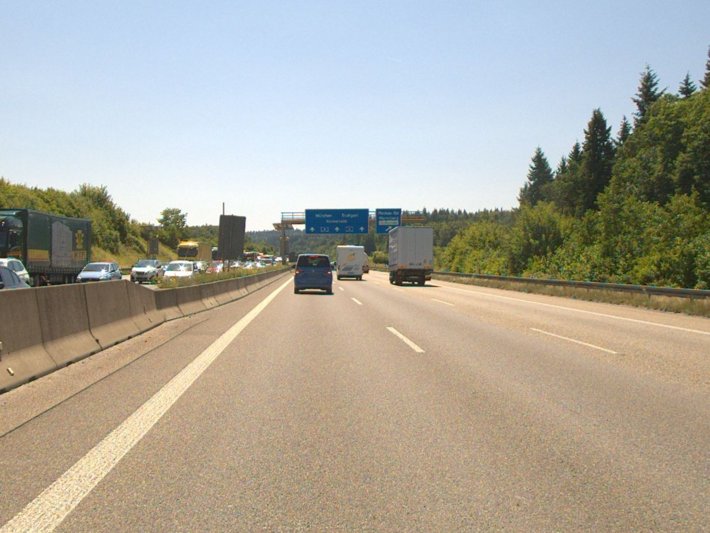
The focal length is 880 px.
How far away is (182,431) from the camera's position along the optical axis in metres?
8.06

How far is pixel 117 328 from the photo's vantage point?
16931 millimetres

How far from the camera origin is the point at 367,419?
8.85 metres

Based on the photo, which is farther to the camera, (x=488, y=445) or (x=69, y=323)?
(x=69, y=323)

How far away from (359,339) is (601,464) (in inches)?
440

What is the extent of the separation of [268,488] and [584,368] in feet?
27.8

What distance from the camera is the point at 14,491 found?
590 cm

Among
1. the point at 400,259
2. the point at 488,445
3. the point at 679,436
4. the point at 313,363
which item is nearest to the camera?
the point at 488,445

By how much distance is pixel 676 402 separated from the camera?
401 inches

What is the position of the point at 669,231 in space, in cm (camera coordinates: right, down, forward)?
(1596, -167, 4548)

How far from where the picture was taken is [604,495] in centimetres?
605

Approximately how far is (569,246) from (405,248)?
35.9ft

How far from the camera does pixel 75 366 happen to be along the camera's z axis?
13072 mm

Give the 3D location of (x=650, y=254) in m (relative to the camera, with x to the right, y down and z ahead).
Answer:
(15.15, -0.61, 45.91)

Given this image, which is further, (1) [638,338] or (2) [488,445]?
(1) [638,338]

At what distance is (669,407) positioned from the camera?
32.7 feet

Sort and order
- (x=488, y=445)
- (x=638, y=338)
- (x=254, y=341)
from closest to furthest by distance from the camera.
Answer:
(x=488, y=445)
(x=254, y=341)
(x=638, y=338)

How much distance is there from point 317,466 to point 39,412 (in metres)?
3.73

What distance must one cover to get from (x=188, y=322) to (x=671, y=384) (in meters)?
13.5

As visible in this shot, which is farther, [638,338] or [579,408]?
[638,338]

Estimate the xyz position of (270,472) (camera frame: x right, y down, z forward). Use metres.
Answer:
(-0.63, 1.46, 6.60)

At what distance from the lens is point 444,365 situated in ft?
44.9

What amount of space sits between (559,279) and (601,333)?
112 feet
